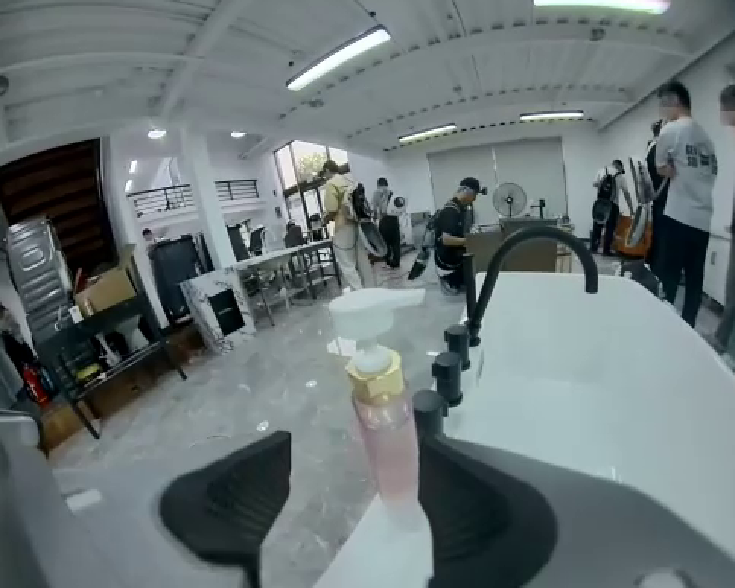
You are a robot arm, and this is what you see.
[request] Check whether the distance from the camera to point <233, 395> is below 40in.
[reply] No
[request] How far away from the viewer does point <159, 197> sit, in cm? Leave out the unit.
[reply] 594.5
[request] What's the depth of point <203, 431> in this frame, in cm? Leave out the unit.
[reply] 106.6
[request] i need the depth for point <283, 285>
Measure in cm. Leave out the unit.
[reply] 293.7
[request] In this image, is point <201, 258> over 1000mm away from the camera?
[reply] Yes
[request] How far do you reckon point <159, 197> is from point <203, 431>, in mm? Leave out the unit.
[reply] 8849
